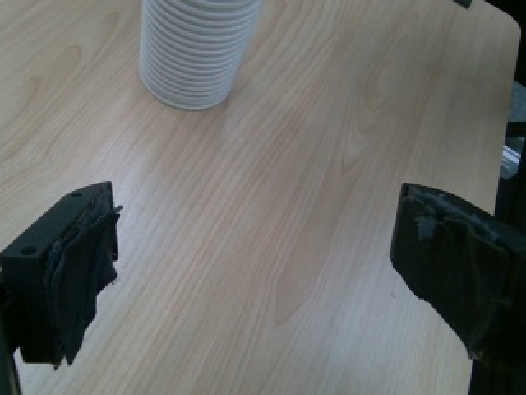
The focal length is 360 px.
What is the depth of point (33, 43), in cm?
26.2
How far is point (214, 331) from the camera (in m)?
0.20
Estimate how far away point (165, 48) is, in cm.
22.4
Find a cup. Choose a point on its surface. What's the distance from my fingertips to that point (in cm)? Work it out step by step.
Where the fingertips would meet: pixel (248, 221), depth: about 11.4 cm
Cup: pixel (198, 32), depth: about 20.7 cm
Ahead = object depth - fingertip depth = 20.7 - 11.4 = 9.3 cm
Right of the fingertips: about -2.1 cm
Down from the fingertips: about -10.4 cm
Straight-line distance = sqrt(ahead^2 + right^2 + down^2) = sqrt(9.3^2 + (-2.1)^2 + (-10.4)^2) = 14.1 cm
